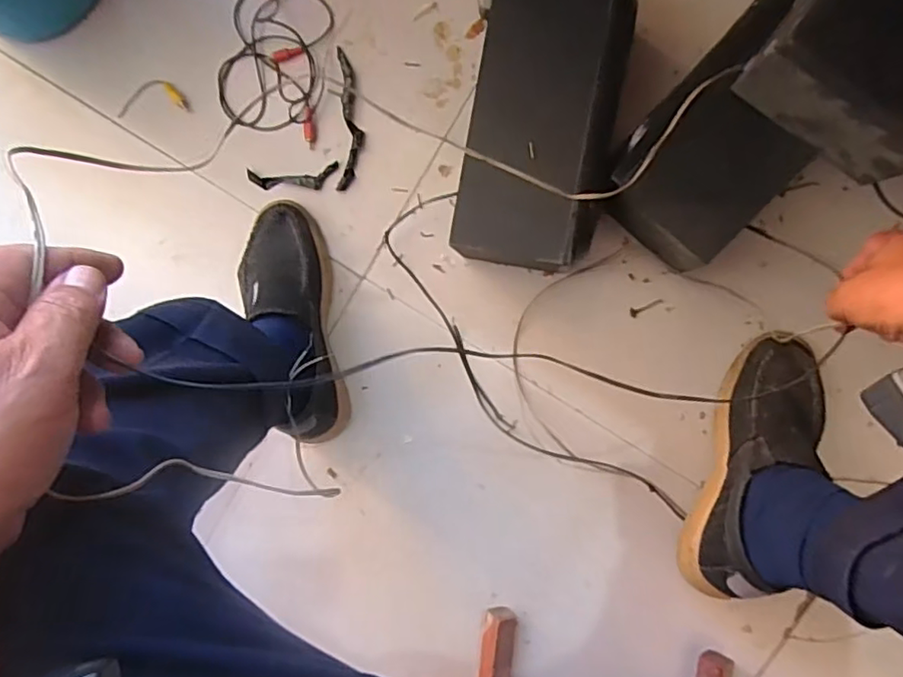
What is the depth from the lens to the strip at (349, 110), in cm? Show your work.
Opposite edges: (341, 47), (341, 191)
Real size parallel to the image plane ≈ 16.1 cm
Apparent size = 191 − 47 = 144 px
Focal length ≈ 600 px
Distance = focal length × real size / apparent size = 600 × 16.1 / 144 = 67.1 cm
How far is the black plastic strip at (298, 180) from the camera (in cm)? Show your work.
Opposite edges: (247, 175), (339, 167)
Real size parallel to the image plane ≈ 10.5 cm
Apparent size = √((339 − 247)² + (175 − 167)²) = 92 px
Distance = focal length × real size / apparent size = 600 × 10.5 / 92 = 68.5 cm
